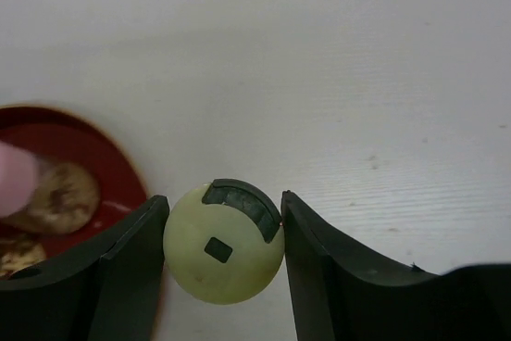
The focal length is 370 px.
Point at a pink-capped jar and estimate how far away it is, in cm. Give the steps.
Position in the image: (41, 194)
Endpoints: (7, 222), (27, 151)
Apparent size = sqrt((27 - 7)^2 + (222 - 151)^2) = 74 px
Real size ≈ 5.1 cm
Distance from the camera = focal length * real size / apparent size = 370 * 5.1 / 74 = 25.5 cm
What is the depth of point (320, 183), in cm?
29.9
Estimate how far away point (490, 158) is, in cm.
28.4
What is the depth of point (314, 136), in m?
0.31
